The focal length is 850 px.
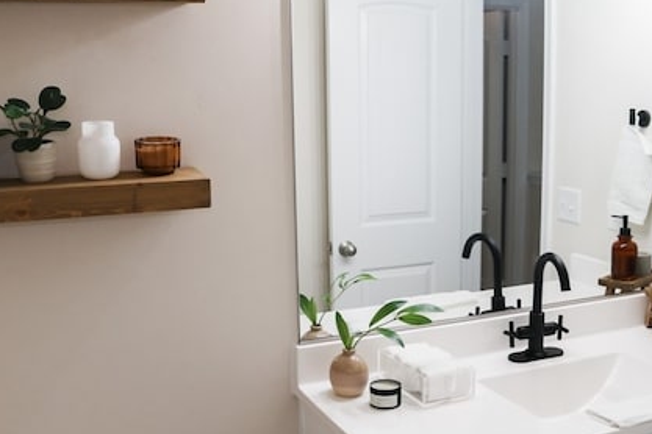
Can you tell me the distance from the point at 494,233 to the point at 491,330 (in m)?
0.25

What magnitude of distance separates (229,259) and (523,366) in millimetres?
747

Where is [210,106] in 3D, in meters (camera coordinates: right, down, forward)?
(-0.24, -0.23, 1.84)

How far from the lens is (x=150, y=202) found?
165 centimetres

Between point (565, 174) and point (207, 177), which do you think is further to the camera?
point (565, 174)

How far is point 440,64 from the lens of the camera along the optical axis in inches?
79.2

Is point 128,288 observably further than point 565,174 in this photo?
No

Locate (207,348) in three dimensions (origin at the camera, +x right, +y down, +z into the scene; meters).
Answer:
(-0.26, 0.29, 1.91)

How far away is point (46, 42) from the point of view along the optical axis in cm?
170

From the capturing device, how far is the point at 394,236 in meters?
2.03

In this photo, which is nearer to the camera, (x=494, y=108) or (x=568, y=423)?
(x=568, y=423)

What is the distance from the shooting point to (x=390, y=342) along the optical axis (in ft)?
6.66

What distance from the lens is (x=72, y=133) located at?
175cm

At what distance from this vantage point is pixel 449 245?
2093mm

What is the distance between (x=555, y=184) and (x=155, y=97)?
3.55 ft

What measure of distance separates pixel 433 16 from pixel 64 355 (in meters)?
1.11

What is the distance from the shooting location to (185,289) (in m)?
1.87

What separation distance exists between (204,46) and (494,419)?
987 mm

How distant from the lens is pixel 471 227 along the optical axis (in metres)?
2.11

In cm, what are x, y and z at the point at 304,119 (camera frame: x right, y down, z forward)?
(-5, -22, 191)

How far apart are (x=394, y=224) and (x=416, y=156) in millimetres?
169
